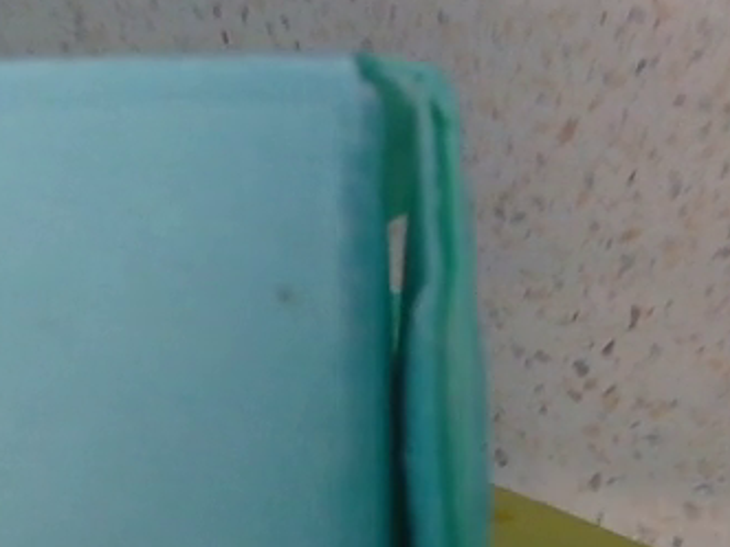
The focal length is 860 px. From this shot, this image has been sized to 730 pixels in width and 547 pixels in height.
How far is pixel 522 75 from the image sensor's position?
0.191 metres

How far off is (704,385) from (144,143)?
0.471 ft

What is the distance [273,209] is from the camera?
0.066 metres

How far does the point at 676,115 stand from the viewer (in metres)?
0.188

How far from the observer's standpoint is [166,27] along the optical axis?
0.196m

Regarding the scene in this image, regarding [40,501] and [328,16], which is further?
[328,16]

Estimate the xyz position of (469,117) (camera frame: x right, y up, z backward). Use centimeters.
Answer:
(2.3, 3.5, -19.0)

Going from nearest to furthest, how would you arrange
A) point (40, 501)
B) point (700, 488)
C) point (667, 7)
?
point (40, 501) < point (700, 488) < point (667, 7)

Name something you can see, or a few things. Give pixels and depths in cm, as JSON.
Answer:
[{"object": "teal sheet", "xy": [20, 383], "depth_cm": 6.2}]

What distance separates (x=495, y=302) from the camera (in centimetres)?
18.1

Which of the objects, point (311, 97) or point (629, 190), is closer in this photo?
point (311, 97)

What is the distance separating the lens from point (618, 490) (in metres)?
0.173

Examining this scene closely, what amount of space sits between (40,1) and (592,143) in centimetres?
13.2

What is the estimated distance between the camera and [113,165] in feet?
0.217

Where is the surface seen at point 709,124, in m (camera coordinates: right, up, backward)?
(0.076, 0.033, -0.188)

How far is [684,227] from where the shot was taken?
0.601 feet

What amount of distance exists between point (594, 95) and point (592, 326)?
52 mm
